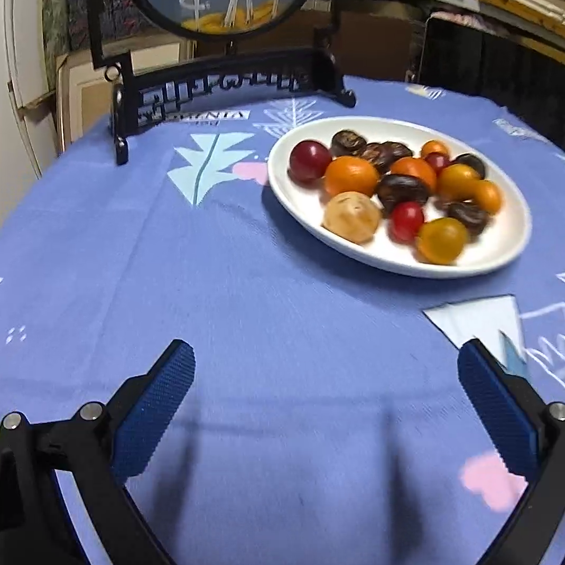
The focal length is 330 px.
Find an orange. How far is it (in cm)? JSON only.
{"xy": [349, 173], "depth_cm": 26.0}
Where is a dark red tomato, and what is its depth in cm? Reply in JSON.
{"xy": [407, 216], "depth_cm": 24.7}
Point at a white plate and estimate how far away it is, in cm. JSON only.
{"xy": [504, 238], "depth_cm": 26.6}
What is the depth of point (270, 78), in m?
0.479
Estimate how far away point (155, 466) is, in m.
0.125
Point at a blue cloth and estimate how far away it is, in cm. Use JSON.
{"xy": [325, 452], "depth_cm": 14.7}
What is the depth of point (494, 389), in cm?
8.1
